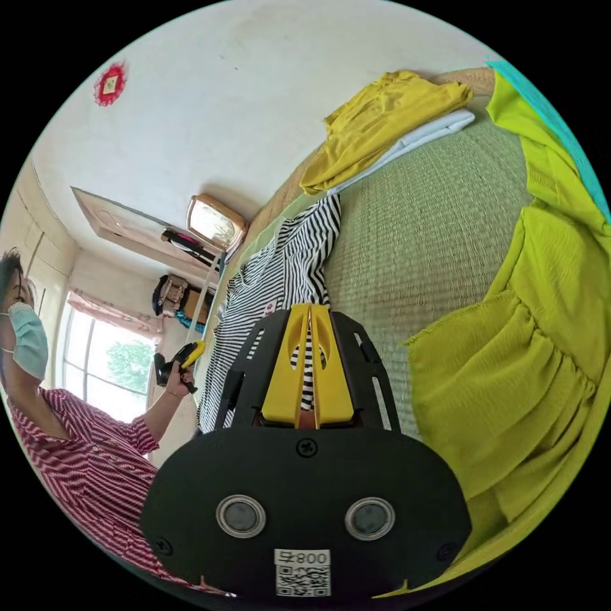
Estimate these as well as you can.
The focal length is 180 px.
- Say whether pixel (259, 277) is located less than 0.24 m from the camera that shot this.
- no
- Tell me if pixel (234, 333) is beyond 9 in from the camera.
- yes
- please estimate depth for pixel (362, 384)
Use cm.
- Pixel (362, 384) sits about 7.0 cm away.
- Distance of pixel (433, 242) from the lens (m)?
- 0.120 m.
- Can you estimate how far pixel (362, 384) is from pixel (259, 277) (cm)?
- They're about 38.7 cm apart.
